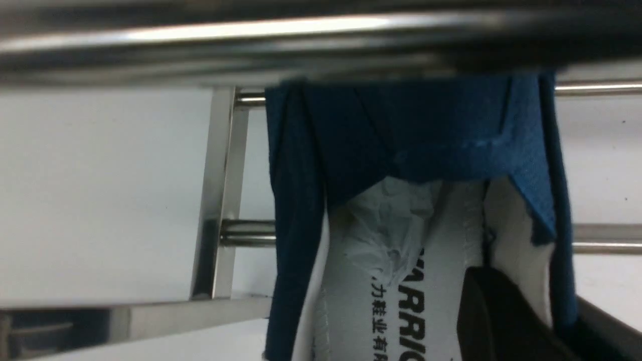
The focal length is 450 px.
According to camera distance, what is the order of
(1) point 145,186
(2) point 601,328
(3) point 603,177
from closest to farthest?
(2) point 601,328 < (3) point 603,177 < (1) point 145,186

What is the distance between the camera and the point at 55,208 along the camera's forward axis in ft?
0.931

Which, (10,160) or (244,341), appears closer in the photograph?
(244,341)

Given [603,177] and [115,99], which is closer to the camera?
[603,177]

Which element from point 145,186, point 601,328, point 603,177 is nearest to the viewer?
point 601,328

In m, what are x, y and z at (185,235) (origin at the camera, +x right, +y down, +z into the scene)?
(-0.080, 0.029, 0.265)

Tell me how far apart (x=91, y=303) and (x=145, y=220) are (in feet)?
0.185

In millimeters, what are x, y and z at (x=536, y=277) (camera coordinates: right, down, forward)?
(41, 17, 87)

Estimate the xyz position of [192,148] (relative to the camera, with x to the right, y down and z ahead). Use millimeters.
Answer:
(-80, -23, 277)

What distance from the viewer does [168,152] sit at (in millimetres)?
279

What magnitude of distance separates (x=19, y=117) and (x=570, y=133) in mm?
338

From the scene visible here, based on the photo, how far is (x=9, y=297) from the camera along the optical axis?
275 millimetres

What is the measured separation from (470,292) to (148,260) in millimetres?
210

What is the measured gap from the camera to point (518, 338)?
0.282ft

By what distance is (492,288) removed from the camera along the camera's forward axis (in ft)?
0.331

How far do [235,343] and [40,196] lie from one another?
15.8cm

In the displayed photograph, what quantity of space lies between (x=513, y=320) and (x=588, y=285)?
16.1 cm

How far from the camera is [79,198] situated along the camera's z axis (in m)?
0.283

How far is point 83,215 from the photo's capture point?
0.280m

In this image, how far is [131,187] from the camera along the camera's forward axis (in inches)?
10.96

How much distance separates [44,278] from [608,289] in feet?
1.019

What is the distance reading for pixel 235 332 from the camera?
0.814 feet

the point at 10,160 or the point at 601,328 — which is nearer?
the point at 601,328
